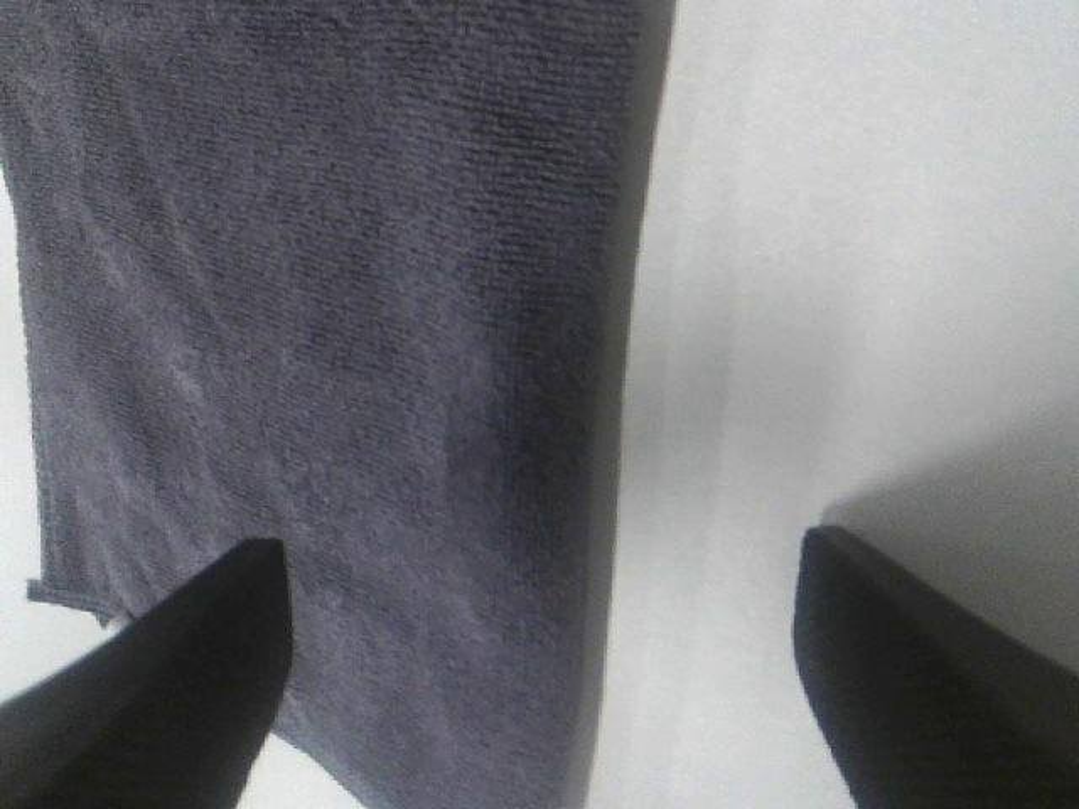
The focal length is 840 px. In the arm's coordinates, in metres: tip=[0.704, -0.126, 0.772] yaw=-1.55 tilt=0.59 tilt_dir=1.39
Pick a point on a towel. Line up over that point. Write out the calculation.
Towel: pixel (322, 322)
Going straight down, the gripper lands at: (595, 551)
Offset right in the picture: about -0.055 m
Offset up in the picture: about 0.031 m
Picture right, in the arm's axes = (cos(yaw), sin(yaw)) = (cos(-1.55), sin(-1.55)) = (0.021, -1.000)
Picture up, in the arm's axes = (-sin(yaw), cos(yaw)) = (1.000, 0.021)
Move = offset right * picture right + offset up * picture up = -0.055 * (0.021, -1.000) + 0.031 * (1.000, 0.021) = (0.030, 0.056) m
New position = tip + move = (0.704, -0.126) + (0.030, 0.056) = (0.734, -0.070) m
Distance to move = sqrt(0.030^2 + 0.056^2) = 0.064 m
Lined up to begin with (within 0.02 m)? 0.064 >= 0.02, so no
